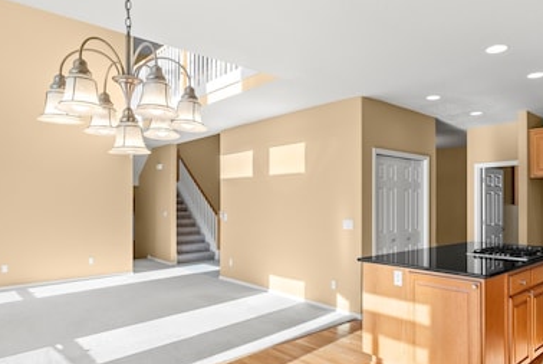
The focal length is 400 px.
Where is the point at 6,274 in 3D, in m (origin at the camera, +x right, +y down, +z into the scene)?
(-4.31, 1.56, 7.04)

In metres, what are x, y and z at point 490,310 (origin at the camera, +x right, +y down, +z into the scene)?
(1.55, 0.90, 2.56)

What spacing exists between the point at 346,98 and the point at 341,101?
12 cm

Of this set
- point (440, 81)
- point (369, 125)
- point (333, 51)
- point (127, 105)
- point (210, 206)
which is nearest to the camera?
point (127, 105)

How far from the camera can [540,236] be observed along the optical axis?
17.8 feet

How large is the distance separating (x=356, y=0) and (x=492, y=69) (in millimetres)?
1991

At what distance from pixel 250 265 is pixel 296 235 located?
51.3 inches

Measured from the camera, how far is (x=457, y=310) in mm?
2666

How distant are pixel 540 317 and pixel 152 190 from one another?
9.14 metres

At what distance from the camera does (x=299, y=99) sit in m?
5.28

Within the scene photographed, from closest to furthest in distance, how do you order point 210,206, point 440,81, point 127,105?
1. point 127,105
2. point 440,81
3. point 210,206

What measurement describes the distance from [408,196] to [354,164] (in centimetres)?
118

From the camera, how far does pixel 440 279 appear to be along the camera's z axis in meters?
2.80

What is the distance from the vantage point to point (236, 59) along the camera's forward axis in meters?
3.91

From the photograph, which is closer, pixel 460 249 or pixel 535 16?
pixel 535 16

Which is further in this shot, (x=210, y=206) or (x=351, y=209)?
(x=210, y=206)

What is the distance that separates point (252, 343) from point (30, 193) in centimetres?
536

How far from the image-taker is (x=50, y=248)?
7.47 m

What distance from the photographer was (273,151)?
6.31 meters

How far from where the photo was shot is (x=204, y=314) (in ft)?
16.5

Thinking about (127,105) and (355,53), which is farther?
(355,53)

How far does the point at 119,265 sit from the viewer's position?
8139 mm

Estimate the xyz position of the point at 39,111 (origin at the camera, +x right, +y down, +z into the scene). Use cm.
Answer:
(-400, -119, 766)
